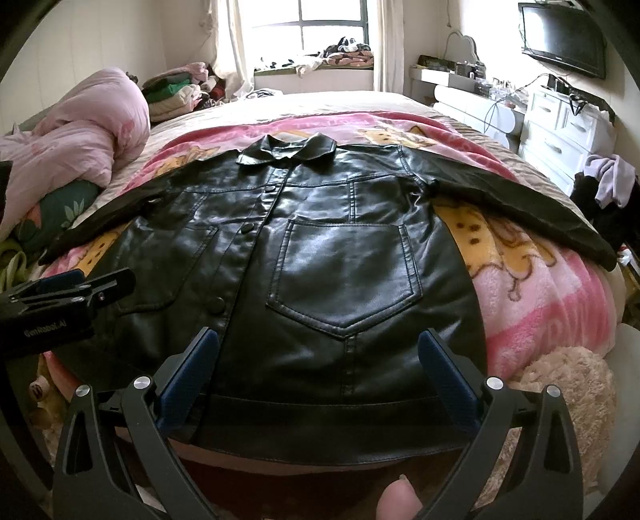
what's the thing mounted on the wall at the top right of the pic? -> It's a flat-screen TV.
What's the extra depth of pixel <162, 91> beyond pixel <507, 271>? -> 1148 millimeters
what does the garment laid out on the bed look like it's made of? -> shiny leather or faux leather
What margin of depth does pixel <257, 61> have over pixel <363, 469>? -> 2040 millimeters
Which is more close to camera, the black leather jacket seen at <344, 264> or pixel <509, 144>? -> the black leather jacket seen at <344, 264>
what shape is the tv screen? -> rectangular
